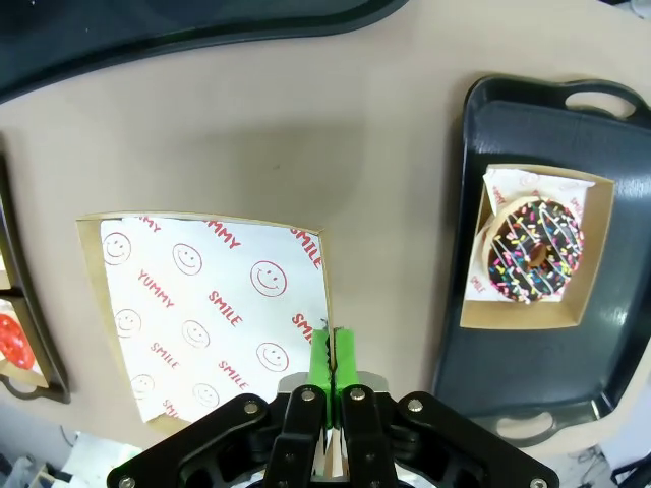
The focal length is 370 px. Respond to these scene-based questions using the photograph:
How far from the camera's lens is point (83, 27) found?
0.813 ft

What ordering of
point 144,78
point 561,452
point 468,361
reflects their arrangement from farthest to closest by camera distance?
point 561,452 > point 468,361 > point 144,78

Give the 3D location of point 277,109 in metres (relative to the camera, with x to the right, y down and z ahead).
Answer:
(-0.043, -0.115, 0.278)

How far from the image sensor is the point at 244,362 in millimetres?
158

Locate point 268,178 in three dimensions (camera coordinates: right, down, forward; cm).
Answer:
(-5.2, -6.2, 30.1)

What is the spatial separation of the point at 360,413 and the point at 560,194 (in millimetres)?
268

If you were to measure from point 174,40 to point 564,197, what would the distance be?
35.5cm

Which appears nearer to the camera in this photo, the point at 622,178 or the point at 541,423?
the point at 622,178

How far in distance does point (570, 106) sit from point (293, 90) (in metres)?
0.240

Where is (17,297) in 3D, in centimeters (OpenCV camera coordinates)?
(-39.7, 5.7, 34.6)

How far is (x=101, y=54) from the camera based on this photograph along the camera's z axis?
259 mm

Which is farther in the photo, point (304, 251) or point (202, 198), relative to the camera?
point (202, 198)

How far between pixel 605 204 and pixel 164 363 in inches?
13.75

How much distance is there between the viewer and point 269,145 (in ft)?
0.952

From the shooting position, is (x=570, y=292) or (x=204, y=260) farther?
(x=570, y=292)

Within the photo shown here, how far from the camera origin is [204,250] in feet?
0.465

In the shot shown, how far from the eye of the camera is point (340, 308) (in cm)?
34.4

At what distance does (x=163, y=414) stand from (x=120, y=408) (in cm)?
34.7

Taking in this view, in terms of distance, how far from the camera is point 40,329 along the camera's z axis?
36.6 cm

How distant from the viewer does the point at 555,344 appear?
0.350 metres

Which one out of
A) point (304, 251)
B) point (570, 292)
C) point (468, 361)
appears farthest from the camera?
point (468, 361)

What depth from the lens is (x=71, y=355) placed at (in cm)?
40.3

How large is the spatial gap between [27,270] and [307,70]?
16.26 inches
